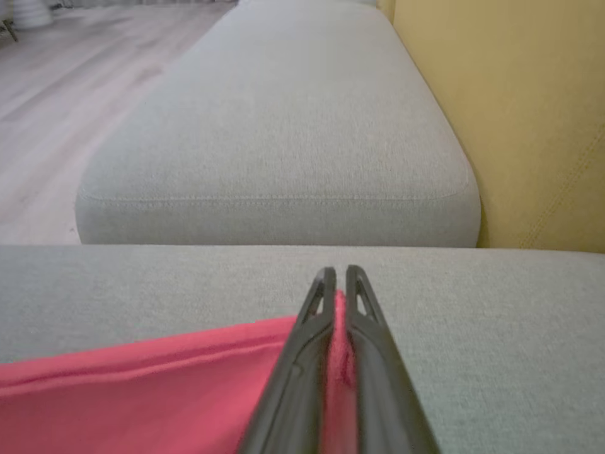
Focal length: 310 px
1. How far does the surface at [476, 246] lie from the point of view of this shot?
Approximately 43.5 cm.
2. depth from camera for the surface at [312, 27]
Roughly 82.2 cm from the viewpoint.
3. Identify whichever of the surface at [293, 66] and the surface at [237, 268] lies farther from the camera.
It's the surface at [293, 66].
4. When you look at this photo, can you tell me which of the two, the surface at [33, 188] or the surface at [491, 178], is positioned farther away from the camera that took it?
The surface at [33, 188] is further away.
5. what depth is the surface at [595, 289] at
Approximately 22.9 cm.
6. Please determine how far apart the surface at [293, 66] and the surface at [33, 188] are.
Roughly 91.5 cm.
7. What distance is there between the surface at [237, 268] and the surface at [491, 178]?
Around 36.1 cm, point to point.
